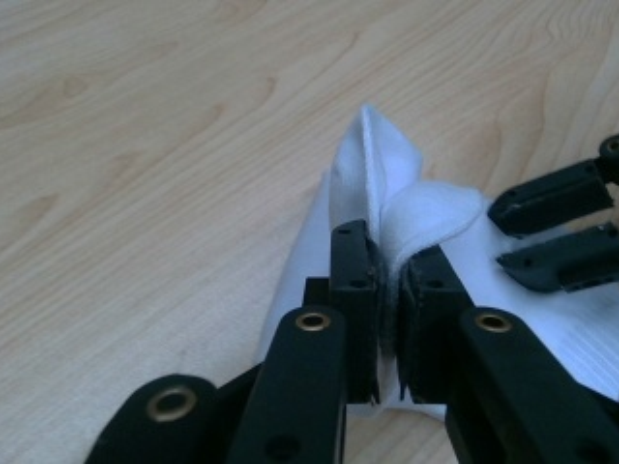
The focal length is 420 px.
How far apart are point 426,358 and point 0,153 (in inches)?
8.04

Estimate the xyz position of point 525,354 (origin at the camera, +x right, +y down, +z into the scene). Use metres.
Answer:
(0.030, 0.017, 0.055)

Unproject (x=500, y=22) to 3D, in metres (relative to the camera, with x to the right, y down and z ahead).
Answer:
(0.121, -0.133, 0.257)

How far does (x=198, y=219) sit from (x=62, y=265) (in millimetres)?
52

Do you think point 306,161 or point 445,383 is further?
point 306,161

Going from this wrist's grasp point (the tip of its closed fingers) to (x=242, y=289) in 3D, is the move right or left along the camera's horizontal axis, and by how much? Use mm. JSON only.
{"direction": "left", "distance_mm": 42}

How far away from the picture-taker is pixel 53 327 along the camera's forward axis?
0.493 feet

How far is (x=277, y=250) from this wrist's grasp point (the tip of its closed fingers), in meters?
0.062

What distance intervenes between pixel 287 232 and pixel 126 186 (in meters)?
0.072

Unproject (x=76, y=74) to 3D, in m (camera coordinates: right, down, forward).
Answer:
(-0.118, -0.080, 0.221)

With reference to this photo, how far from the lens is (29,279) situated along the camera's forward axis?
0.160 meters

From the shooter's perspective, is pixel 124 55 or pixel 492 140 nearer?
pixel 492 140

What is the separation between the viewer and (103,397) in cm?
13.8

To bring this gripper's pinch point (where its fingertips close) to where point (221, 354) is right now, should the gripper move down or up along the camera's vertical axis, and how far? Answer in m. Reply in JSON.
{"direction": "down", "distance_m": 0.034}

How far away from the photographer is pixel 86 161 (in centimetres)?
19.0

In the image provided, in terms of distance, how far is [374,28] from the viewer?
0.818 ft

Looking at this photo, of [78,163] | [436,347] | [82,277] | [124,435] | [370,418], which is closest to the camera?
[124,435]

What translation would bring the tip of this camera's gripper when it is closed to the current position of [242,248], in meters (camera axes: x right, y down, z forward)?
(-0.043, -0.001, 0.055)

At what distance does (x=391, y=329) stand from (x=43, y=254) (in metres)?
0.143

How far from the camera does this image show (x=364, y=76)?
8.88 inches

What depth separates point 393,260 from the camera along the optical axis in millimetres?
92

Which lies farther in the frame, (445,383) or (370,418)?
(370,418)

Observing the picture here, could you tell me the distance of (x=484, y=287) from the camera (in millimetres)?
145

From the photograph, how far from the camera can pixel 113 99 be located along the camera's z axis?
0.212 m

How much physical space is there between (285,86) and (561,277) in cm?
15.8

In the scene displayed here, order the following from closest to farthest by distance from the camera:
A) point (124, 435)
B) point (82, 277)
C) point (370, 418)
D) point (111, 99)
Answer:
point (124, 435)
point (370, 418)
point (82, 277)
point (111, 99)

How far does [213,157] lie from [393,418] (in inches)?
5.18
